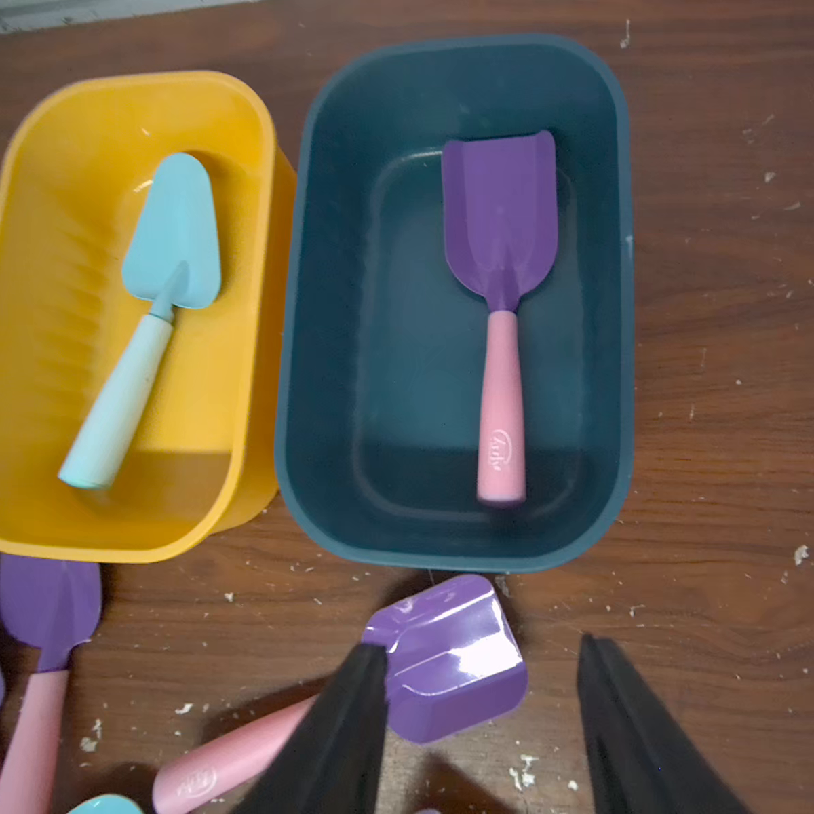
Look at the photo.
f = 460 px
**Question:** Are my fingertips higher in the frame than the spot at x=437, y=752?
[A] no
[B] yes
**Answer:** [B] yes

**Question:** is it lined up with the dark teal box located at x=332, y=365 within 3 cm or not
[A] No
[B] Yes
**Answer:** [A] No

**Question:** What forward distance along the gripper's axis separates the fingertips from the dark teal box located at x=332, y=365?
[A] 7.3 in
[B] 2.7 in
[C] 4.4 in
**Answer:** [A] 7.3 in

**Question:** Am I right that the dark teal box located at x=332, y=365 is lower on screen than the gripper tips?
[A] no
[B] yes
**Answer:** [A] no

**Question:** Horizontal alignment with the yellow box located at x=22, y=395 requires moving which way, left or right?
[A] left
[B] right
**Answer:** [A] left

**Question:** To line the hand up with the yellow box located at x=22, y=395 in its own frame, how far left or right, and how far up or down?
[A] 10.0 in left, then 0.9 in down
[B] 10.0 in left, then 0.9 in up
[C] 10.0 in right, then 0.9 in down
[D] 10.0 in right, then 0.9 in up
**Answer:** [A] 10.0 in left, then 0.9 in down

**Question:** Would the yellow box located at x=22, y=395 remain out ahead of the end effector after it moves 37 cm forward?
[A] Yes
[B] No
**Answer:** [B] No

